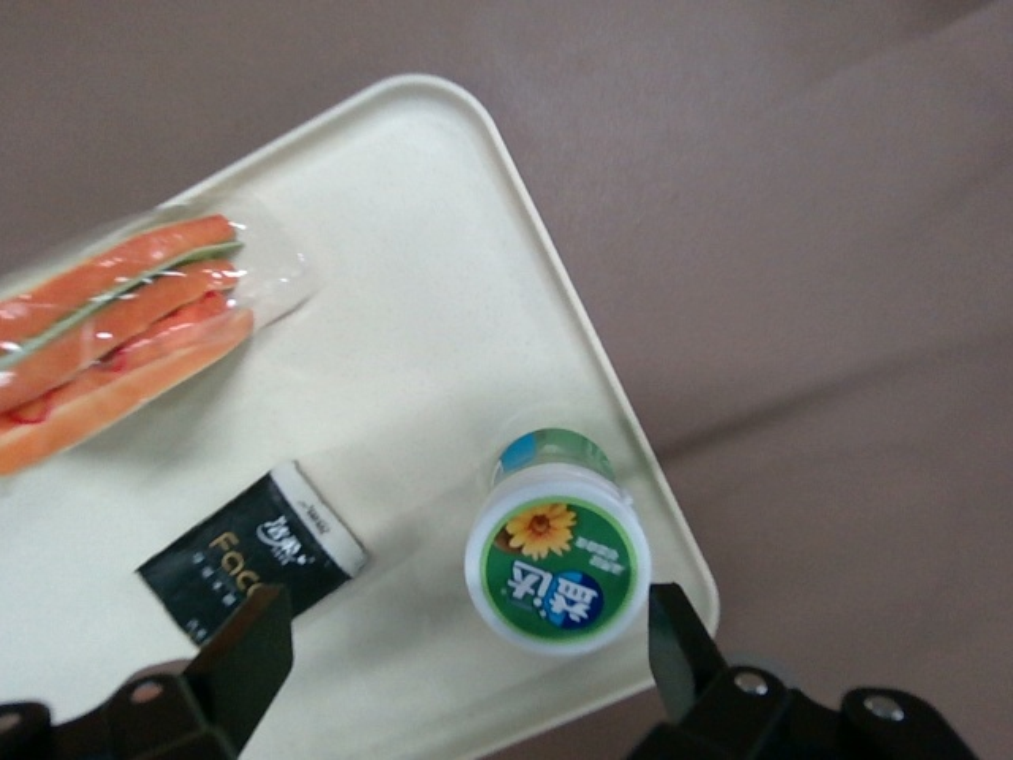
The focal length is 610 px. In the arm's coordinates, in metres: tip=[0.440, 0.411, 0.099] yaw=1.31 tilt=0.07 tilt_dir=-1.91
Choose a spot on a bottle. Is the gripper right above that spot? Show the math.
Bottle: at (557, 567)
Going straight down, the gripper lands at: (486, 553)
Offset right in the image: about 0.021 m
Offset up in the image: about -0.005 m
Image right, in the arm's axes = (cos(yaw), sin(yaw)) = (cos(1.31), sin(1.31)) = (0.258, 0.966)
Image up, in the arm's axes = (-sin(yaw), cos(yaw)) = (-0.966, 0.258)
Move = offset right * image right + offset up * image up = 0.021 * (0.258, 0.966) + (-0.005) * (-0.966, 0.258) = (0.010, 0.019) m
New position = tip + move = (0.440, 0.411) + (0.010, 0.019) = (0.450, 0.430) m
Length of the move = sqrt(0.010^2 + 0.019^2) = 0.021 m
Lined up (within 0.02 m)? 0.021 >= 0.02, so no
